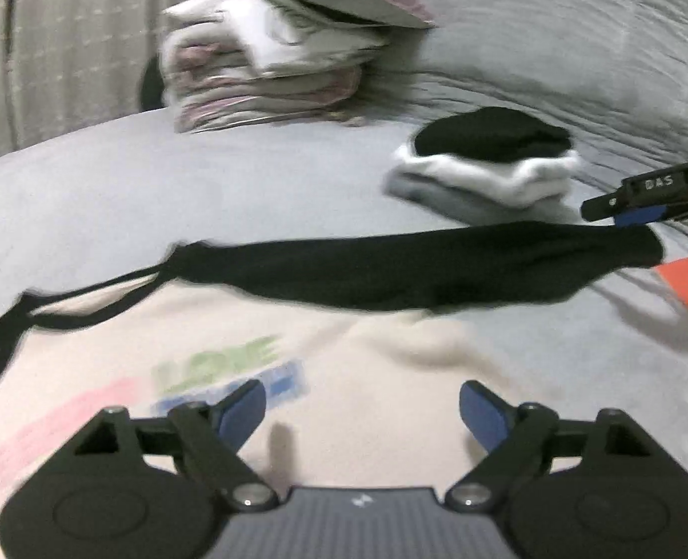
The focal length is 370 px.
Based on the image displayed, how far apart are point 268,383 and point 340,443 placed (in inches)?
2.05

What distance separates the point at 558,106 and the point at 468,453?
2.160 ft

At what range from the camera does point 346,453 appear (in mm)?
159

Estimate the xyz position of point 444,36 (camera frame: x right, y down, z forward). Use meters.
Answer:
(0.222, -0.561, 0.702)

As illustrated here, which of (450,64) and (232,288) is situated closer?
(232,288)

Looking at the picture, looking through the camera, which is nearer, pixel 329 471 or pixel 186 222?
pixel 329 471

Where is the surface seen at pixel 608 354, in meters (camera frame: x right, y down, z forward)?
(0.189, 0.052, 0.216)

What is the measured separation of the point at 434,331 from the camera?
0.739 feet

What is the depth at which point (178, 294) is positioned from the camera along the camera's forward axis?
250mm

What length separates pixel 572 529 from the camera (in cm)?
4.1

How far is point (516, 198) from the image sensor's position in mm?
327

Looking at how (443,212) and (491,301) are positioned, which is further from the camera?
(443,212)

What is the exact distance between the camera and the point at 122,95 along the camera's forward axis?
171.1 centimetres

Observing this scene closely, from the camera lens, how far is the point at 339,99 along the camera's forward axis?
88.7 cm

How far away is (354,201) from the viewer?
41.6 centimetres

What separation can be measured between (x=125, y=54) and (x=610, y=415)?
2.430m

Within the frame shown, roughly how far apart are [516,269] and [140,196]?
43.8 centimetres
